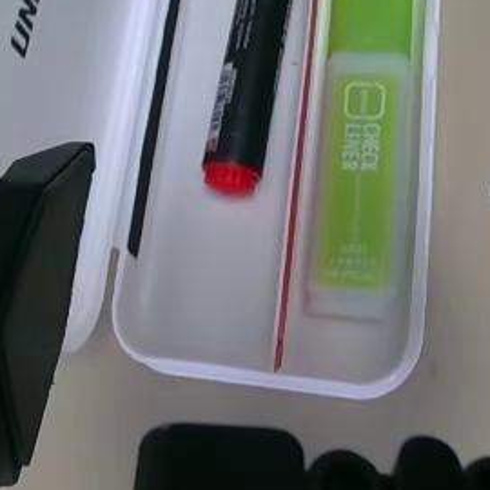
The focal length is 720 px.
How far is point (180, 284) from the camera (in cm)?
21.3
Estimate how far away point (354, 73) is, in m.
0.216
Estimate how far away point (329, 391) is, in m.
0.193
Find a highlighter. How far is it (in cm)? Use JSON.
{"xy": [363, 137], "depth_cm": 20.9}
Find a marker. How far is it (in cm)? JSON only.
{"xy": [253, 19], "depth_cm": 22.6}
